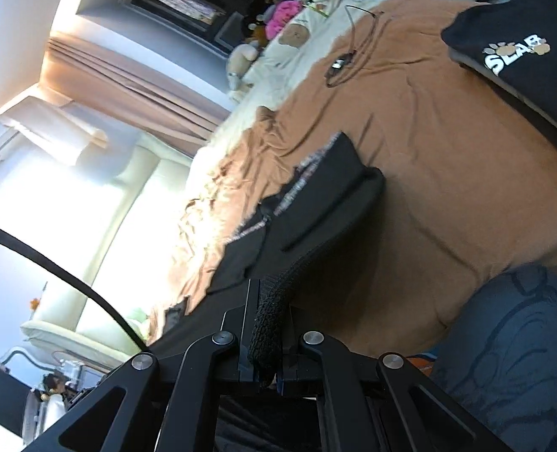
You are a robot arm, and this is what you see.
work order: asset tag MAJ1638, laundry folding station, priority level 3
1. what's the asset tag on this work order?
MAJ1638
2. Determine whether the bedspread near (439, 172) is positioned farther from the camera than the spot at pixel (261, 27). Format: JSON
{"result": false}
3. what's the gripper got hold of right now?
a dark piece of fabric
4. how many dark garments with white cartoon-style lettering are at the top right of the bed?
there is one.
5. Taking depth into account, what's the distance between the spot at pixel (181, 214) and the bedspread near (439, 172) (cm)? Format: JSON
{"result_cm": 135}
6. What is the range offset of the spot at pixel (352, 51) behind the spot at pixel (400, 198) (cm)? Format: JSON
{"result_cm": 35}
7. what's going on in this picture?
a black gripper is over a bed with a brown cover, pulling at a dark piece of clothing, with other clothes and some soft toys around.
